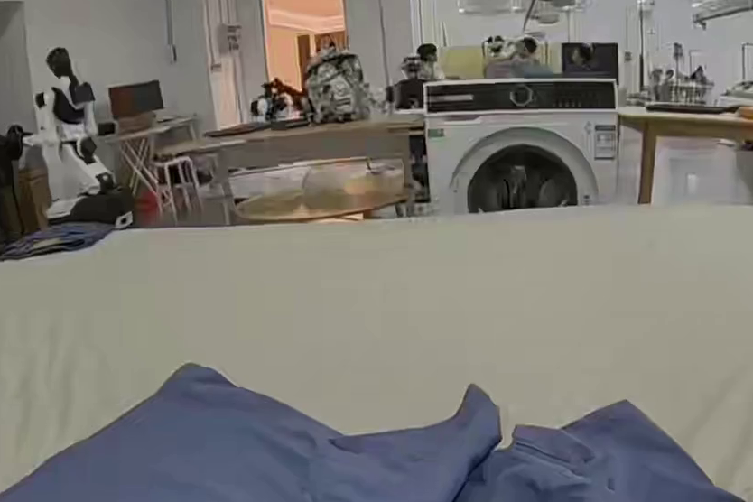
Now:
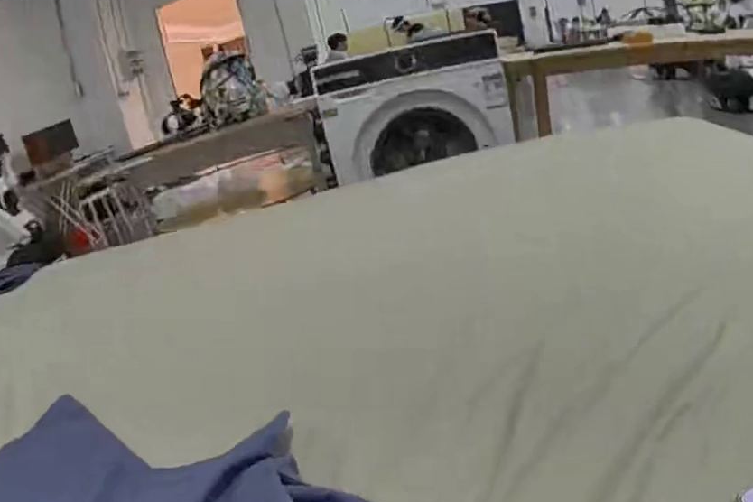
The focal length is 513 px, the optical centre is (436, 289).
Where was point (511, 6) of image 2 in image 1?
[610, 49]
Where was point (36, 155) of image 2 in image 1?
[119, 109]
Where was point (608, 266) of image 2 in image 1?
[741, 376]
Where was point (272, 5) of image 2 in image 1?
[377, 7]
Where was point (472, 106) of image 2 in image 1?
[580, 154]
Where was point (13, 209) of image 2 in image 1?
[87, 158]
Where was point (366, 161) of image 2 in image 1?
[463, 188]
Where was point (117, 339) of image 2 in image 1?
[198, 340]
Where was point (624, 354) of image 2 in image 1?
out of view
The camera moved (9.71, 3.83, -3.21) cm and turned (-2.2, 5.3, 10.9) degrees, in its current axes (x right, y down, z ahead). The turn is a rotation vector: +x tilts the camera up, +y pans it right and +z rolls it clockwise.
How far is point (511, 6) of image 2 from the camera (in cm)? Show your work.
Same point in image 1: (610, 49)
Lens distortion: too large to triangulate
Estimated depth: about 716.0 cm
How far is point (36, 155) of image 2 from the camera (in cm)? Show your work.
Same point in image 1: (119, 109)
Lens distortion: too large to triangulate
Estimated depth: about 421.1 cm
